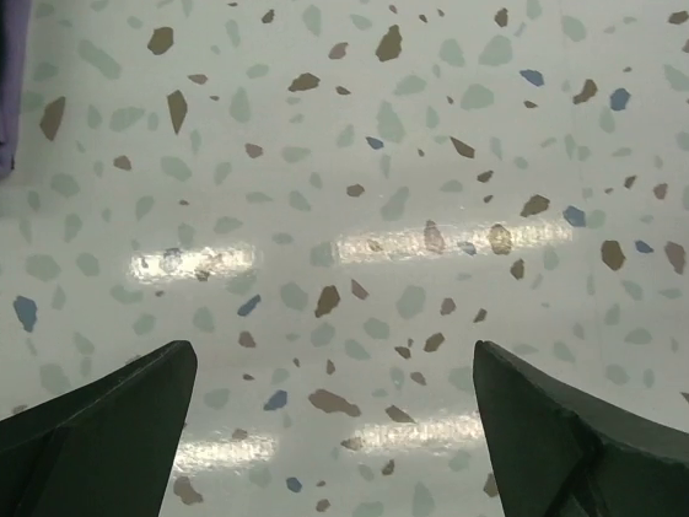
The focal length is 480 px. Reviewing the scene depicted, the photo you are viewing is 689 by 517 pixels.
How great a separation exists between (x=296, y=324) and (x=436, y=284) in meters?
0.087

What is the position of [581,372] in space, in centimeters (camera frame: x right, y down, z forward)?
(14.3, 6.9, 28.1)

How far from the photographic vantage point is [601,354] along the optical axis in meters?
0.282

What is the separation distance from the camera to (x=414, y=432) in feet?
0.907

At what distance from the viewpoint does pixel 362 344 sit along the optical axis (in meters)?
0.281

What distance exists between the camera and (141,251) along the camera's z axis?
28.5cm

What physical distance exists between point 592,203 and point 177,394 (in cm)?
26.5

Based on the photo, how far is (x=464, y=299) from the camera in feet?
0.933

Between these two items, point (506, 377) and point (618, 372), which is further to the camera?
point (618, 372)

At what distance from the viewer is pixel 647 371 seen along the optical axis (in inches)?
11.08

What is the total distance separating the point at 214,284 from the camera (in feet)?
0.931

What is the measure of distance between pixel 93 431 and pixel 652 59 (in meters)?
0.360

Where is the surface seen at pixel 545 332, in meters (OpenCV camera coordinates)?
(0.121, 0.044, 0.283)

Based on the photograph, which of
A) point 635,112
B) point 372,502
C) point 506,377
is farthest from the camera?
point 635,112

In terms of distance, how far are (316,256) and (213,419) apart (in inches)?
4.42

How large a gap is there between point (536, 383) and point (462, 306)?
0.183 m

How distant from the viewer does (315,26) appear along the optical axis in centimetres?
30.0

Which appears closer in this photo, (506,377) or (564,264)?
(506,377)

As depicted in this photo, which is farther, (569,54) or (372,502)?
(569,54)

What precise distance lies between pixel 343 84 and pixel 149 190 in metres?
0.134

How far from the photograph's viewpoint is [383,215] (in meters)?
0.289

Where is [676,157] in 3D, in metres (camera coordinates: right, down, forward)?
(0.209, -0.063, 0.295)

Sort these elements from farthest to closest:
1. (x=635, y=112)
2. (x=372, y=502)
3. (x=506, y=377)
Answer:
(x=635, y=112)
(x=372, y=502)
(x=506, y=377)
